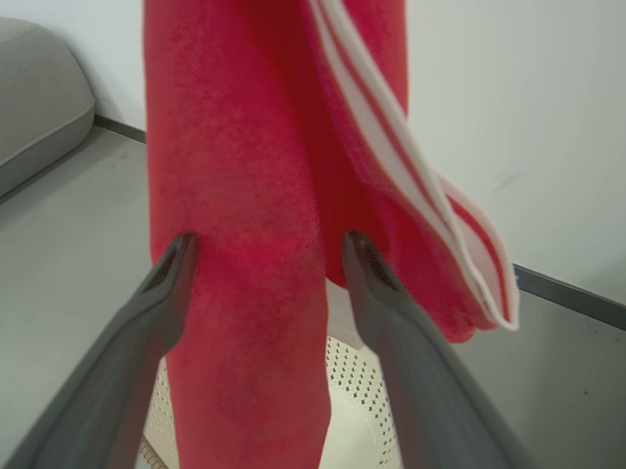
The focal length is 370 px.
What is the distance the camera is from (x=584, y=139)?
0.432 m

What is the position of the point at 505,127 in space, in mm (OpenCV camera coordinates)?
(222, -125, 467)

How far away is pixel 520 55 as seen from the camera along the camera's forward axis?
41.3 centimetres

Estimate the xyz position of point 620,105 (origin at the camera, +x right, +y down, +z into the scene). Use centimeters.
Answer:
(29.4, -12.5, 39.5)

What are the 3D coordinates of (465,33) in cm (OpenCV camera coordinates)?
(16.1, -21.5, 41.7)

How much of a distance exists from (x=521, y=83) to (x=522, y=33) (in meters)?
0.052

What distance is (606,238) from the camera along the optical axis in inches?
19.10

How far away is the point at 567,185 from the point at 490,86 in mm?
148

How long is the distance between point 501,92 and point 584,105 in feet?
0.253

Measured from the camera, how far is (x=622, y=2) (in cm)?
34.6

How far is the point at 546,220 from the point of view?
51.2cm

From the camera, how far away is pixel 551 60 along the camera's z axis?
402 millimetres

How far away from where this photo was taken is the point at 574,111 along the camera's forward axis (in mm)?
420

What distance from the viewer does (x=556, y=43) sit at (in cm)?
39.0

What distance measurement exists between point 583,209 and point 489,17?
24.6cm

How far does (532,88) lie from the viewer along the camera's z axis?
1.401ft

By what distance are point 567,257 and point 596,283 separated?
4.7 cm
